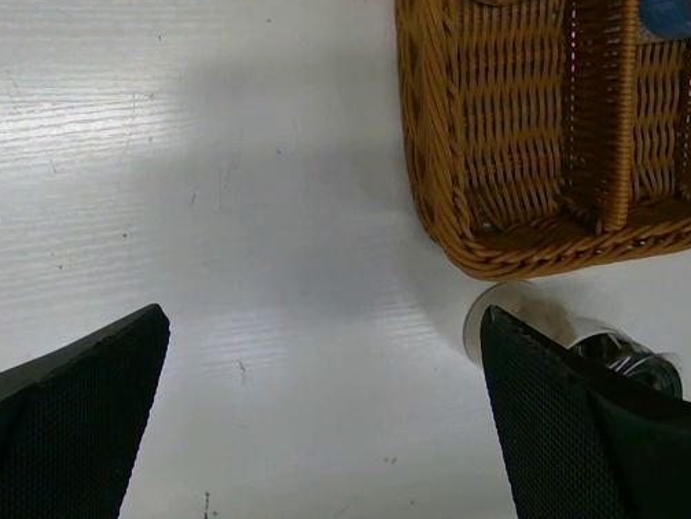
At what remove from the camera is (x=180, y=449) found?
0.318m

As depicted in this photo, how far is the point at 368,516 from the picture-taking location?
1.201ft

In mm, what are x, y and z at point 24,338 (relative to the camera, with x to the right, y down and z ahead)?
(-168, 41, 279)

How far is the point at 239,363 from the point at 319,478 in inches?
3.88

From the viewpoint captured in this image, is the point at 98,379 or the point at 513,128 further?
the point at 513,128

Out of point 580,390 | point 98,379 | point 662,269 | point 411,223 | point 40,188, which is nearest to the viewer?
point 580,390

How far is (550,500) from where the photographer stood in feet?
0.319

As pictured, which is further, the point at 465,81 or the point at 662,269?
the point at 662,269

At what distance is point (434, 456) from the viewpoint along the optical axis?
14.45 inches

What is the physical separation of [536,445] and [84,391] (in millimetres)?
87

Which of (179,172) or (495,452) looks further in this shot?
(495,452)

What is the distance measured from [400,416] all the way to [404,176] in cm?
15.5

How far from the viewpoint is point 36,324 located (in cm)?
27.9

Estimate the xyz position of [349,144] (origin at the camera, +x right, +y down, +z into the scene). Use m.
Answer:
(0.002, -0.063, 0.296)

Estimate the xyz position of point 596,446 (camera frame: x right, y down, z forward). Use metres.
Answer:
(0.037, 0.028, 0.079)

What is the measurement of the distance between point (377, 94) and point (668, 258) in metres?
0.239

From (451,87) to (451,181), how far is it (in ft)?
0.139

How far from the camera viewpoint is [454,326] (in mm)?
344

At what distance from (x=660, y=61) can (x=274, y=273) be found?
26.5 cm

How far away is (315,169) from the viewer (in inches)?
11.62

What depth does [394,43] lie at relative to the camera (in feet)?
0.945

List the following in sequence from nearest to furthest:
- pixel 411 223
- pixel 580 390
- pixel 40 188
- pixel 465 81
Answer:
pixel 580 390, pixel 40 188, pixel 465 81, pixel 411 223

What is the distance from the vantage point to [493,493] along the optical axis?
1.277ft
